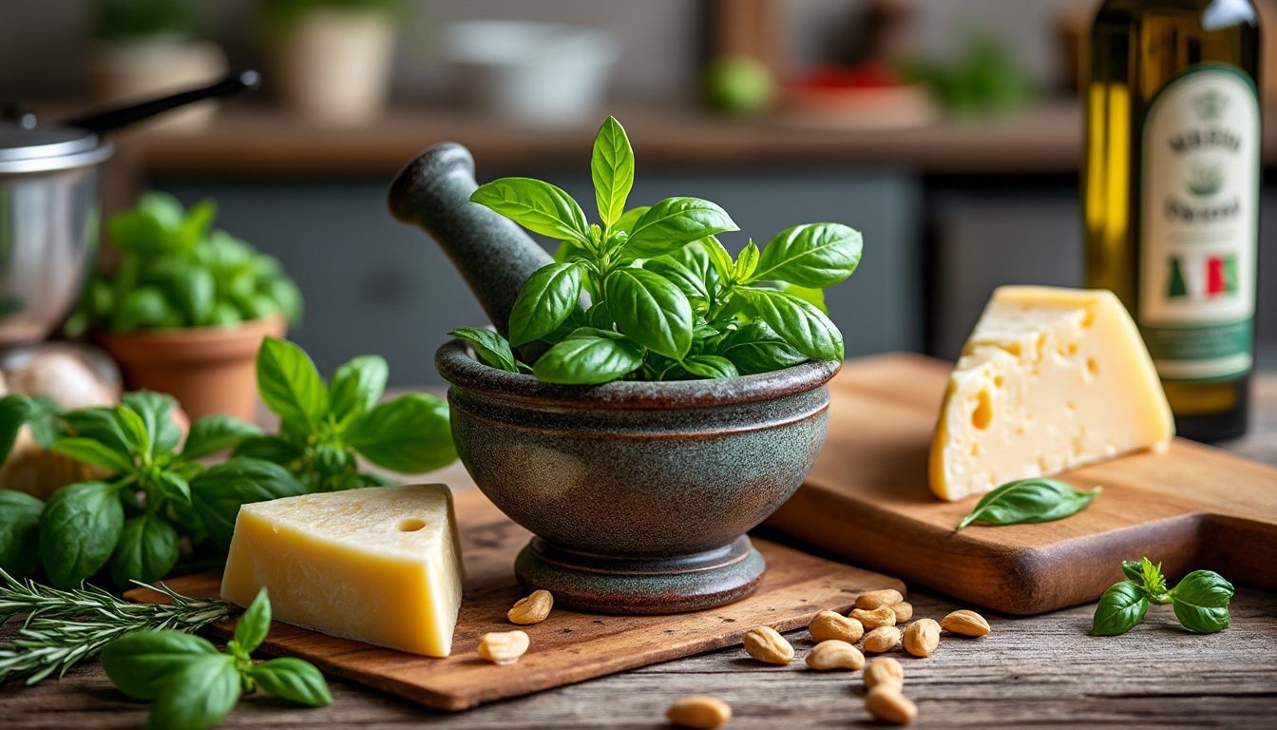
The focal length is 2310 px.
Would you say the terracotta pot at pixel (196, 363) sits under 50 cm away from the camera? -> no
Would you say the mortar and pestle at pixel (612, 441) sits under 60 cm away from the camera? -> no
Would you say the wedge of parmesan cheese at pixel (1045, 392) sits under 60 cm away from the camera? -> no
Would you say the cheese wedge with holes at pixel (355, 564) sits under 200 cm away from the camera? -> yes
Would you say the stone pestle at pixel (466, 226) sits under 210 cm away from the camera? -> yes
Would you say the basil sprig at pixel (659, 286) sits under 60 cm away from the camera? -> no
